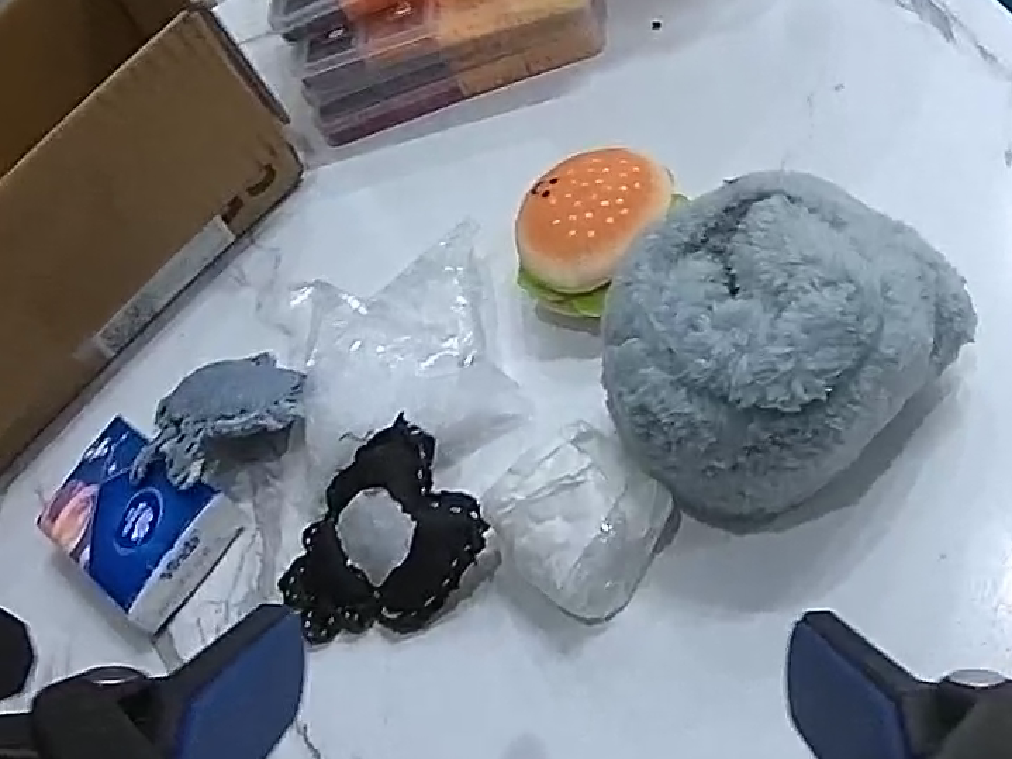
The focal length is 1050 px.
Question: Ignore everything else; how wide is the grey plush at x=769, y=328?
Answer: 8.8 cm.

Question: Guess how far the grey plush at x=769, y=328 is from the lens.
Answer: 24.4 cm.

